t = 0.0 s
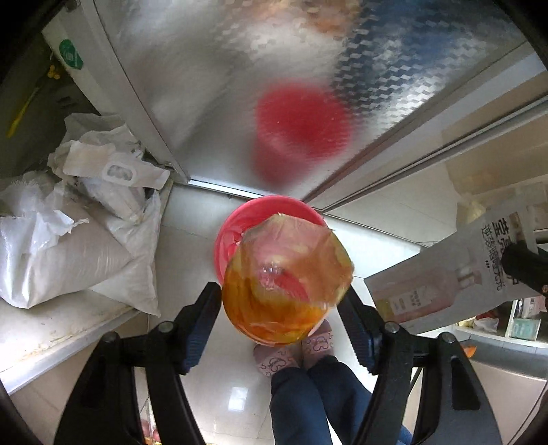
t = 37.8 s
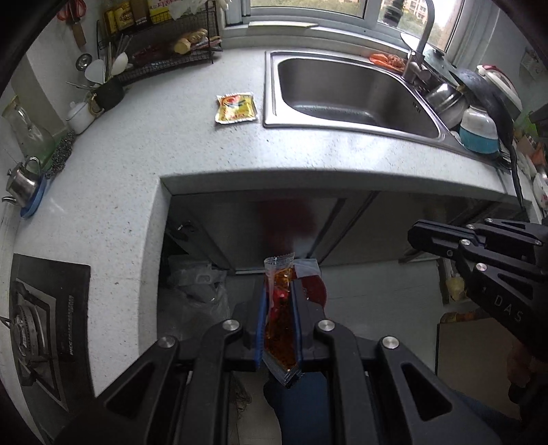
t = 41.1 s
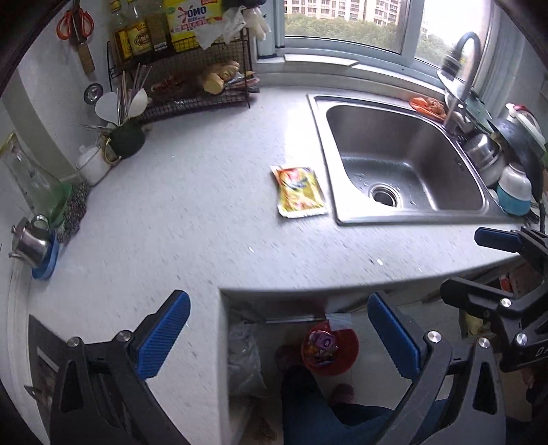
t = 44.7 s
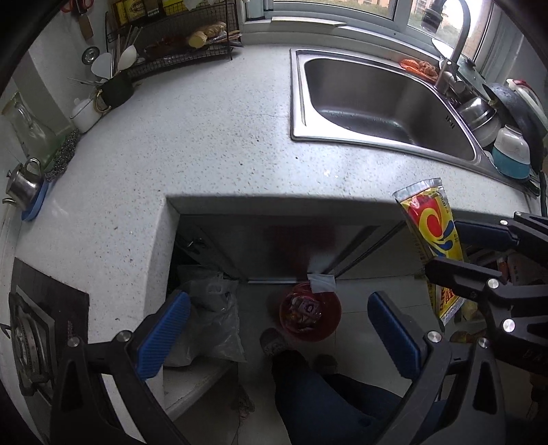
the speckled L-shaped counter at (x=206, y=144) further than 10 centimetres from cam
yes
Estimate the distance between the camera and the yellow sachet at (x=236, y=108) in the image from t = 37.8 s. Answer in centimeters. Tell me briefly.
Somewhere near 30.9 centimetres.
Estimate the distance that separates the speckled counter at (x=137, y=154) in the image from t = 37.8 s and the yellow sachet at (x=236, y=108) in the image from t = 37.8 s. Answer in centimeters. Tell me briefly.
Roughly 18.4 centimetres in a straight line.
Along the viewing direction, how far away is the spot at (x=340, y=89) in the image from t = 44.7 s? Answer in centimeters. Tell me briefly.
Depth: 46.9 centimetres.
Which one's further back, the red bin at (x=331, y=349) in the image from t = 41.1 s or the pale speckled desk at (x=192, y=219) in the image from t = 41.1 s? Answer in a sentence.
The more distant is the red bin.
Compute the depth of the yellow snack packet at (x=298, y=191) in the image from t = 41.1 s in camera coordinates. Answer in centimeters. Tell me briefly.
Roughly 29.3 centimetres from the viewpoint.
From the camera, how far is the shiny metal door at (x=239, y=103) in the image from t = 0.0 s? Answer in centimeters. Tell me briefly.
19.2 centimetres.
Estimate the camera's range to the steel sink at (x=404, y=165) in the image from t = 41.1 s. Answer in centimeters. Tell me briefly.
57.4 centimetres or so.
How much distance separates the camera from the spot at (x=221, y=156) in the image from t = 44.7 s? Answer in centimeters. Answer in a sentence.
I'd estimate 24.1 centimetres.
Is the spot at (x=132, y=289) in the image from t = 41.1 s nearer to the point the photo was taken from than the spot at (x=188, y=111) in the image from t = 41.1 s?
yes
